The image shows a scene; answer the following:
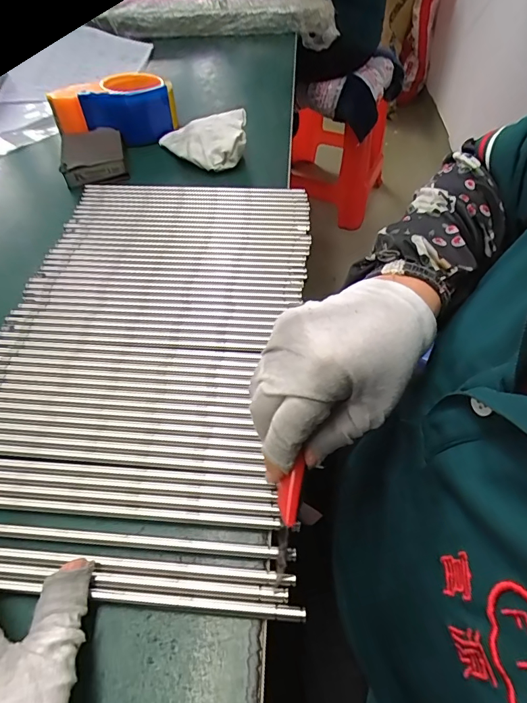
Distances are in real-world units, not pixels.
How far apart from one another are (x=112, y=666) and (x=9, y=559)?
0.275 feet

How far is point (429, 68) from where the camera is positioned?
1.90 metres

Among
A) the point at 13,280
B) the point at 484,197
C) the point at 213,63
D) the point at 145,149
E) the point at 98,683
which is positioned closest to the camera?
the point at 98,683

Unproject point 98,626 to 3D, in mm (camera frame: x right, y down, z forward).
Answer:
(-89, 148, 226)

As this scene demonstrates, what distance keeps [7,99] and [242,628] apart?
710 mm

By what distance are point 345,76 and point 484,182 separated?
1.14 metres

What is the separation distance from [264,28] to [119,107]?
16.79 inches

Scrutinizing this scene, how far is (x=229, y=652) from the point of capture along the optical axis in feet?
0.71

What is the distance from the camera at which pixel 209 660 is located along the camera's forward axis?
215 millimetres

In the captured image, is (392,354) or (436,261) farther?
(436,261)

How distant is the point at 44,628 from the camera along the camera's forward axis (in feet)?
0.66

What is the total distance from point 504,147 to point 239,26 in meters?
0.66

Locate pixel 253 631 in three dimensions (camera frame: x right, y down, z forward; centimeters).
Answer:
(-0.6, 14.8, 22.2)

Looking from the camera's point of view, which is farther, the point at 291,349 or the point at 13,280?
the point at 13,280

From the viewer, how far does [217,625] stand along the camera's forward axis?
22.4cm

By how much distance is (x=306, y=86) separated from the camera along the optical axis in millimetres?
1227

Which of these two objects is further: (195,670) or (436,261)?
(436,261)

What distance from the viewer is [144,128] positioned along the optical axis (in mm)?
516

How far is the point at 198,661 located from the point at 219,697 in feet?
0.06

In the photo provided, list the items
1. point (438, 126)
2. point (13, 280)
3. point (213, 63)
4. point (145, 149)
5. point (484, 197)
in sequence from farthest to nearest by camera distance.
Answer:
point (438, 126) → point (213, 63) → point (145, 149) → point (13, 280) → point (484, 197)

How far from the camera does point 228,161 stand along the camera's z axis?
47.9 cm

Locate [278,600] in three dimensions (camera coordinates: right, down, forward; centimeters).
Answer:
(0.8, 13.4, 22.5)

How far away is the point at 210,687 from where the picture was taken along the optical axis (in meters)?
0.21
